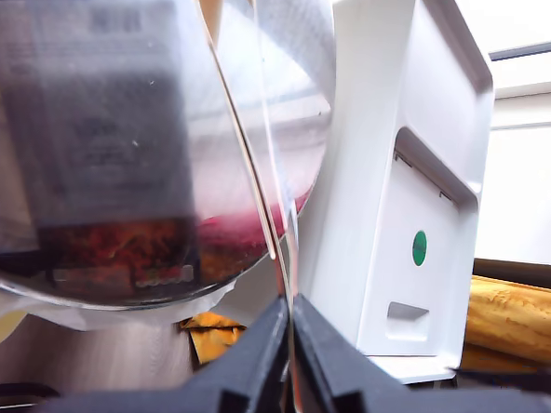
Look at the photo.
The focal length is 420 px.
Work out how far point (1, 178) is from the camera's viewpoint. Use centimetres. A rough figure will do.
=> 15cm
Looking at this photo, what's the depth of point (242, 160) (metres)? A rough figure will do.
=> 0.24m
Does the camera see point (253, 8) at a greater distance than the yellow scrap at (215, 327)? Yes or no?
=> no
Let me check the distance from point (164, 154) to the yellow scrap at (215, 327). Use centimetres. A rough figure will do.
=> 96cm
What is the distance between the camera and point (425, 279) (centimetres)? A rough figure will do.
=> 43cm
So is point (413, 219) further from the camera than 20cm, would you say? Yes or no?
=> yes
